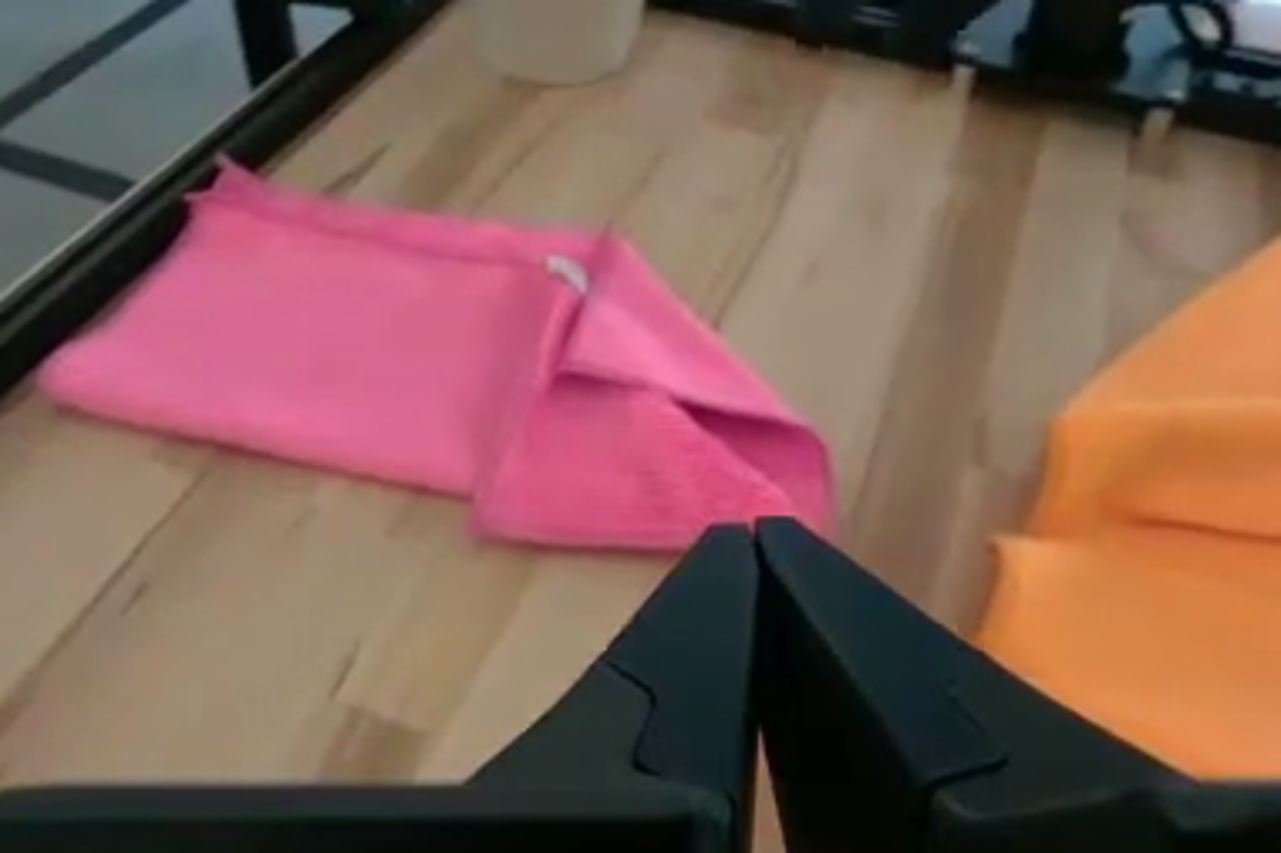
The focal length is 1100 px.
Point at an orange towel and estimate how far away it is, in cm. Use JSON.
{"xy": [1208, 487], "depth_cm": 38.7}
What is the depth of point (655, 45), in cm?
64.8
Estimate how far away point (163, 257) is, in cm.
48.5
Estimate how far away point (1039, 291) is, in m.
0.50
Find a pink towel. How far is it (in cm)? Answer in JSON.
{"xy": [456, 355], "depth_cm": 44.6}
